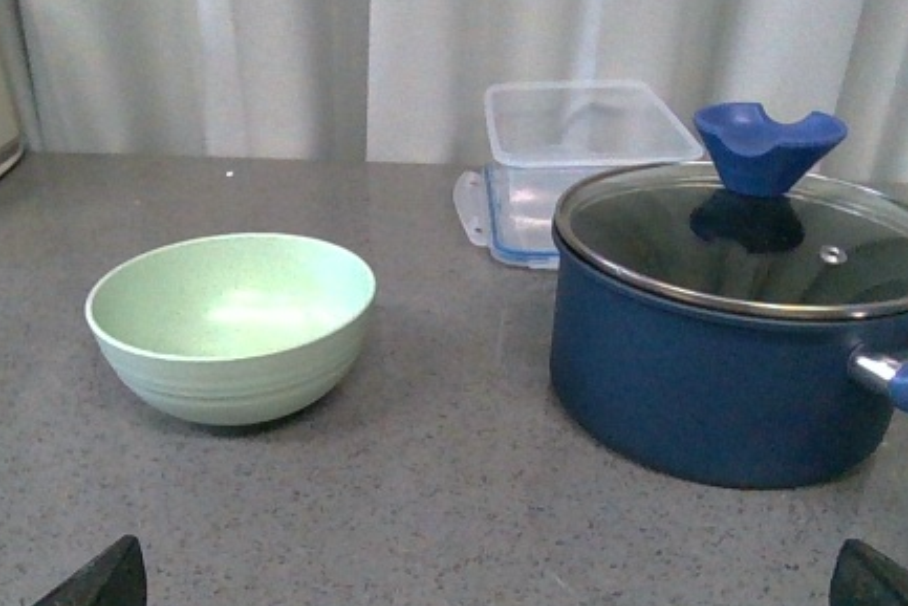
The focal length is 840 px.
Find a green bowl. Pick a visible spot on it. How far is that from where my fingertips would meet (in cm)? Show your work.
Where the fingertips would meet: pixel (469, 560), depth ≈ 10.0 cm
Green bowl: pixel (231, 330), depth ≈ 44.5 cm
Forward = object depth − fingertip depth = 44.5 − 10.0 = 34.5 cm
Right of the fingertips ≈ -9.9 cm
Down from the fingertips ≈ -4.5 cm
Distance = √(forward² + right² + down²) = √(34.5² + (-9.9)² + (-4.5)²) = 36.2 cm
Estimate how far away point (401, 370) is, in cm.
43.7
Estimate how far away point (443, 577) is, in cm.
30.8
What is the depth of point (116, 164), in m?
0.75
